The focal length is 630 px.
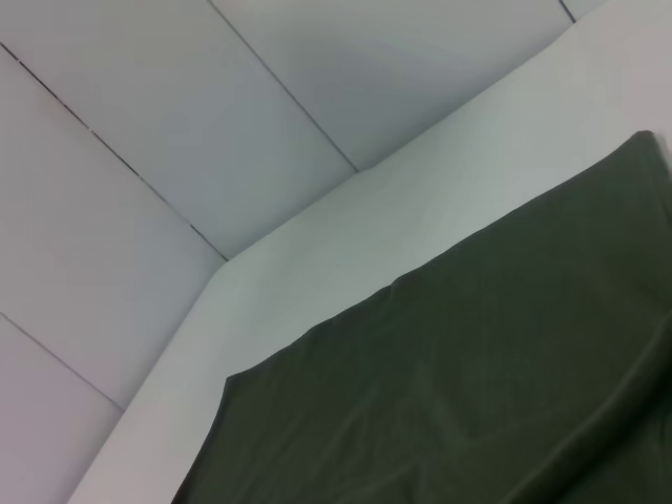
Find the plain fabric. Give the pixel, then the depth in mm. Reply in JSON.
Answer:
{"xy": [471, 378], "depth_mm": 447}

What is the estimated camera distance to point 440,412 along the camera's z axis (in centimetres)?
44.4

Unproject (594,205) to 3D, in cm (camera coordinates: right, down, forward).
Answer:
(19.6, -3.9, 49.7)

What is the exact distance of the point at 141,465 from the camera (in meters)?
0.80

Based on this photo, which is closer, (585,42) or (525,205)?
(525,205)

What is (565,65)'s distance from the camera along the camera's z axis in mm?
763

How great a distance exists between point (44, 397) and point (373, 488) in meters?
0.70

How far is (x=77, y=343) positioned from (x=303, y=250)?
39.9 cm

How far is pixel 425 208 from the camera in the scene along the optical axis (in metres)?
0.74

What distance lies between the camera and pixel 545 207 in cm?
54.9

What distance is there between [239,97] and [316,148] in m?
0.15

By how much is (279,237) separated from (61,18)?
0.50 metres

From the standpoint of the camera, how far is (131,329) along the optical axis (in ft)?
3.62

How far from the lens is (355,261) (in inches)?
30.56

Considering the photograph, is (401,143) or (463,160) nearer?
(463,160)

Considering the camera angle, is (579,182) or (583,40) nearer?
(579,182)

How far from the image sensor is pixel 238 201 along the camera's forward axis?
46.58 inches

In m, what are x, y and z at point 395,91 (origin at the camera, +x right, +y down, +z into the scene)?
(0.080, -0.244, 0.951)
